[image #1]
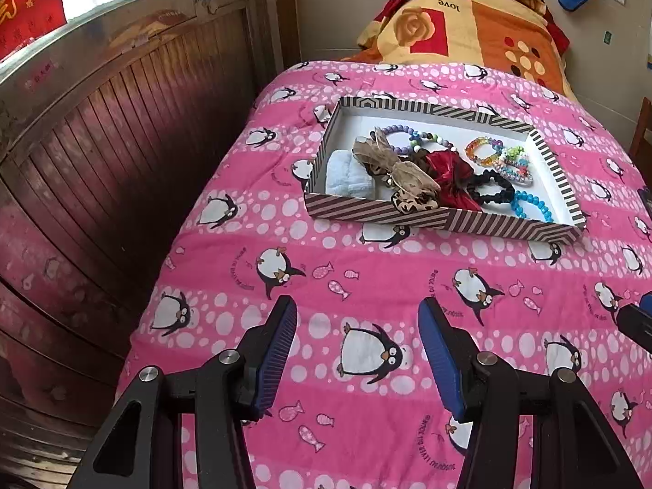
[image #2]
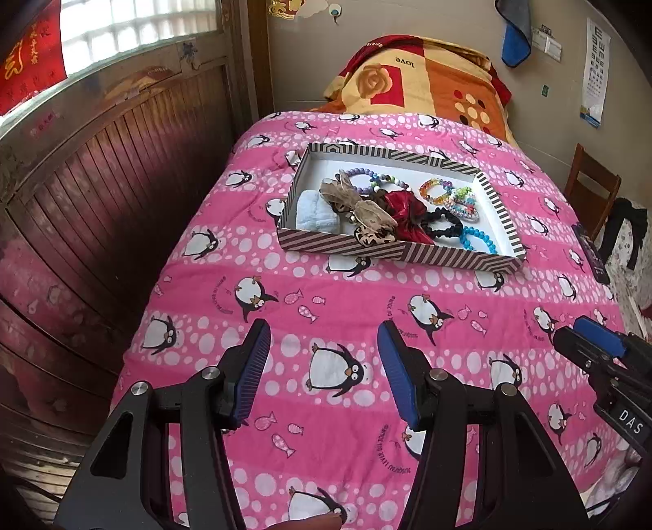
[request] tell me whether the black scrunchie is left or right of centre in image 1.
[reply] Right.
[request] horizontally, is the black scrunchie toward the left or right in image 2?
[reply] Right.
